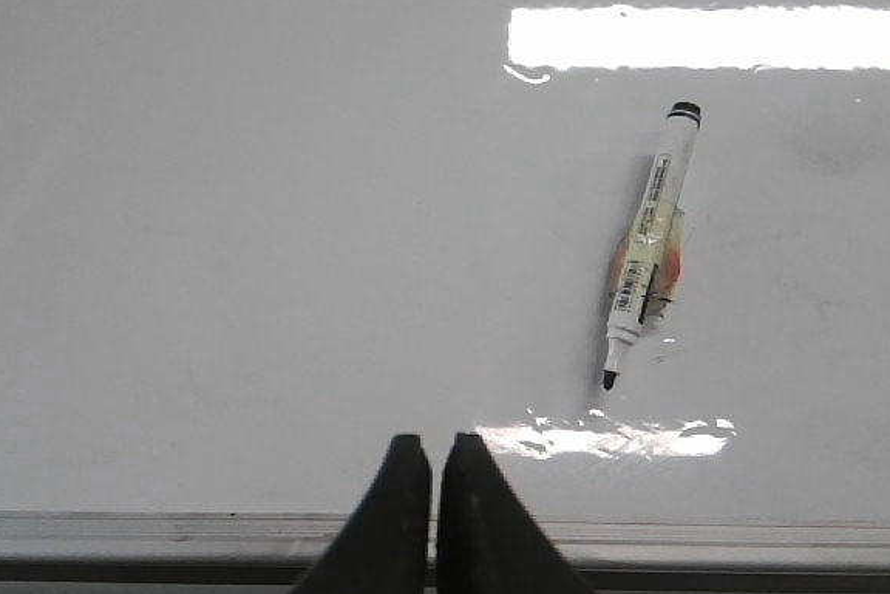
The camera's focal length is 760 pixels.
How far are the gripper fingertips from the grey edge rail at <130, 526> in cm?
=> Looks like 24.6 cm.
How far are the gripper fingertips from the whiteboard at <254, 211> in cm?
=> Looks like 26.6 cm.
